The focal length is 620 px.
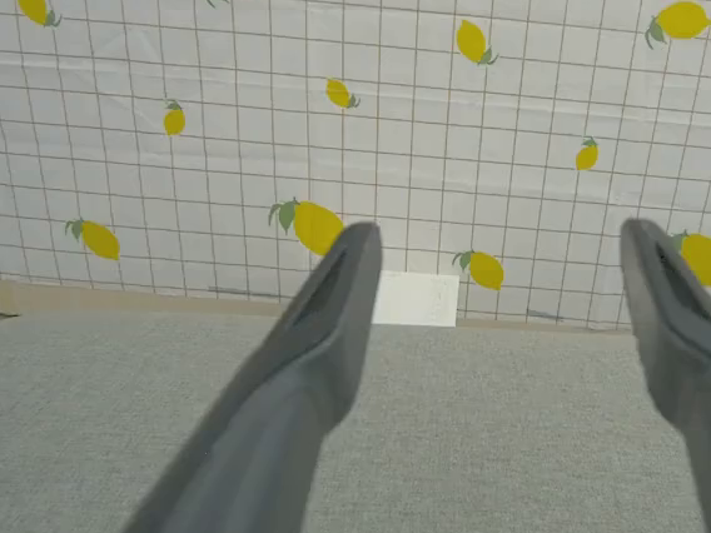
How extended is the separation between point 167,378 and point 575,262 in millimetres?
668

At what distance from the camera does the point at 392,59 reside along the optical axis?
2.640 ft

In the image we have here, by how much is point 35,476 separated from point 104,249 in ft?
2.450

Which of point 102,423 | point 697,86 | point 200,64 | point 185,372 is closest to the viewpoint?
point 102,423

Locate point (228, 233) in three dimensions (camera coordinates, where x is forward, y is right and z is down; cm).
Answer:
(97.4, -18.8, -5.5)

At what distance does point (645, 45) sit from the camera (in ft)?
2.406

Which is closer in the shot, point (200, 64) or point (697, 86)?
point (697, 86)

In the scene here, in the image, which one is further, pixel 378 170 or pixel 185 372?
pixel 378 170

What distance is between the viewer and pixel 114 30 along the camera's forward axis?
855 mm

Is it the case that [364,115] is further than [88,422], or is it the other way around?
[364,115]

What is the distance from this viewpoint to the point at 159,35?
848mm

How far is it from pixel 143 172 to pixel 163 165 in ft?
0.107

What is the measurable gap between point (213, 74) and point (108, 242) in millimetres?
326

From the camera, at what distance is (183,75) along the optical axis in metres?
0.868

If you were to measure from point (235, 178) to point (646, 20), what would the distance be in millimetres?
616

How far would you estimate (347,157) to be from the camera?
34.72 inches

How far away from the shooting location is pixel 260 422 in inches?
3.00

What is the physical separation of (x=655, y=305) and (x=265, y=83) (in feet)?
2.721

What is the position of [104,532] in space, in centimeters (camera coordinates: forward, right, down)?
(29.4, -10.4, 11.1)

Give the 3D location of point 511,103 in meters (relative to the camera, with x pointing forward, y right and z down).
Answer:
(0.802, 0.210, -0.226)

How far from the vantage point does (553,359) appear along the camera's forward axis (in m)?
0.395

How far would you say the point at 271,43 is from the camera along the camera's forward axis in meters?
0.825

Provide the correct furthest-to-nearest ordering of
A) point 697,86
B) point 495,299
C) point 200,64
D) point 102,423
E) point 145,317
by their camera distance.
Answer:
point 495,299, point 200,64, point 697,86, point 145,317, point 102,423
